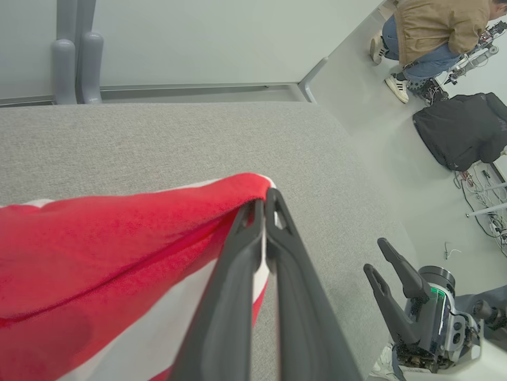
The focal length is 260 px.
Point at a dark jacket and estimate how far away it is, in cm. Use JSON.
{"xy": [465, 125], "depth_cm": 160.3}
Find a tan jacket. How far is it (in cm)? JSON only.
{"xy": [436, 22], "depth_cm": 148.0}
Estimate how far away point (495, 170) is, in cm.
243.0
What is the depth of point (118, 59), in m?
0.558
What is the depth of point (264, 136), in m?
0.442
